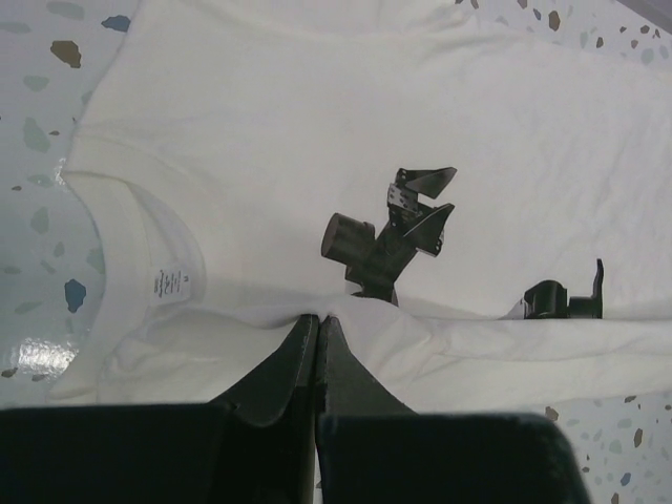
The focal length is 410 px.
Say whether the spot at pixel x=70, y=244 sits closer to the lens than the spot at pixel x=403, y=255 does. yes
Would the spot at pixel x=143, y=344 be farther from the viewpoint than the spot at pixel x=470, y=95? no
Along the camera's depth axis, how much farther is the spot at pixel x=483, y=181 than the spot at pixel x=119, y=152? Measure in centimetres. 9.2
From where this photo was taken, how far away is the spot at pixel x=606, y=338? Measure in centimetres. 39.0
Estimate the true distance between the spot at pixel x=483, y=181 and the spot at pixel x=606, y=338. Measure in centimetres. 19.6
